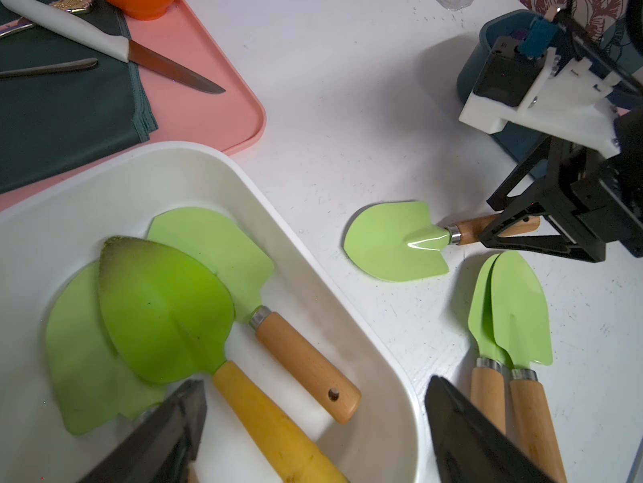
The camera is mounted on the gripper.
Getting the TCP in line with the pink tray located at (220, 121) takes 9.5 cm to the left and 6.1 cm up.
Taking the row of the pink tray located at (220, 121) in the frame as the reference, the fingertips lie below it.
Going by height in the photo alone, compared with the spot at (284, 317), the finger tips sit lower.
